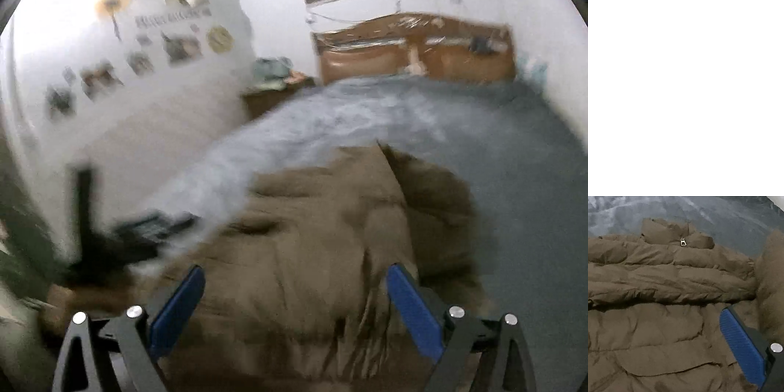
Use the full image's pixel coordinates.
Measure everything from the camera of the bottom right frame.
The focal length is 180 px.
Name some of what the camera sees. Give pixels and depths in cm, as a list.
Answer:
- brown puffer jacket (644, 350): 24.7 cm

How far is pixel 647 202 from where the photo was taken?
69.1cm

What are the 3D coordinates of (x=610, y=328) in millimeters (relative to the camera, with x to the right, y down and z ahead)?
(-107, 53, 252)

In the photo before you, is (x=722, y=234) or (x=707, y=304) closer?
(x=707, y=304)

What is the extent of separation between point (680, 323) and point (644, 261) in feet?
0.47

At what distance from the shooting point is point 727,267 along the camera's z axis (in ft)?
1.33

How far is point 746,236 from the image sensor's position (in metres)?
0.70

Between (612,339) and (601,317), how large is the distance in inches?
1.56

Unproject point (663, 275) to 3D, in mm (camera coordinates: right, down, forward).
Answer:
(-40, -32, 329)

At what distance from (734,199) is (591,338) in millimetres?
1265

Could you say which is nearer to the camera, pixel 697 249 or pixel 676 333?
pixel 676 333

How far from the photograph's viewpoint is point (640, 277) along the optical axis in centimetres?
31.4

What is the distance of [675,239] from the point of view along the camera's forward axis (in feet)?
1.46

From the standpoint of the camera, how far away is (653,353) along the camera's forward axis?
0.802 ft

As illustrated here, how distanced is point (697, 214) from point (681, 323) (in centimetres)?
57.4

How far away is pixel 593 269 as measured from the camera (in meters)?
0.29

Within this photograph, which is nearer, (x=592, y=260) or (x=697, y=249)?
(x=592, y=260)

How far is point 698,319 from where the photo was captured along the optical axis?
0.31m
